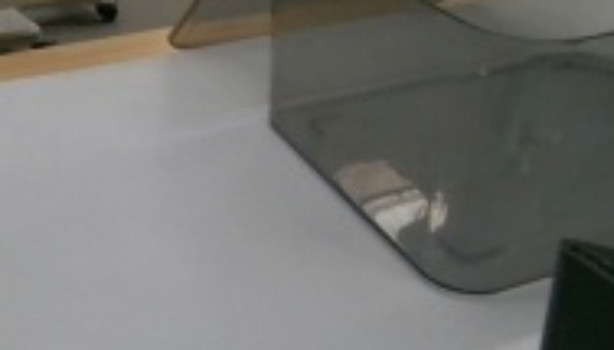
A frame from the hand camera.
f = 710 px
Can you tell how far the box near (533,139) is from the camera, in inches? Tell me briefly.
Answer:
The camera is separated from the box near (533,139) by 9.6 in.
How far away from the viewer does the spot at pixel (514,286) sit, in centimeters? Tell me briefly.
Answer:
The distance from the camera to the spot at pixel (514,286) is 28.2 cm.
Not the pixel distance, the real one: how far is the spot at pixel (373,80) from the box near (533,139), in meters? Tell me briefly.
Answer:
The Euclidean distance from the spot at pixel (373,80) to the box near (533,139) measures 0.065 m.
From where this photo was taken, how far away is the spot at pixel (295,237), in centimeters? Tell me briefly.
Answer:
From the lens, the spot at pixel (295,237) is about 29.8 cm away.
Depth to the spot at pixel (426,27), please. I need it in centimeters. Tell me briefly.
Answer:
The camera is separated from the spot at pixel (426,27) by 24.8 cm.
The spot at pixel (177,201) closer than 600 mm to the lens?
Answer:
yes
